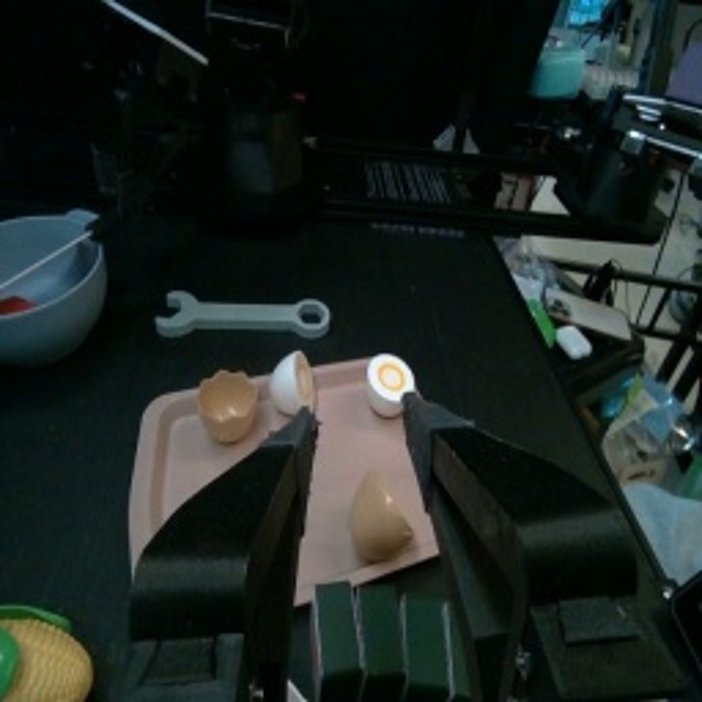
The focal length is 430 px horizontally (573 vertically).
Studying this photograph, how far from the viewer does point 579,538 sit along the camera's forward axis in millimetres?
72

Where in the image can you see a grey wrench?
(242, 319)

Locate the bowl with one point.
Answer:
[42,275]

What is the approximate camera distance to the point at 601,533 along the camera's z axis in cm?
7.3

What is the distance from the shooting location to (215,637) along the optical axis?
0.069 metres

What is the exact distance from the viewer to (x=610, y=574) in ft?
0.235

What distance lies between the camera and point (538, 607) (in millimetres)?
71

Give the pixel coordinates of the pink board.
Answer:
(193, 481)
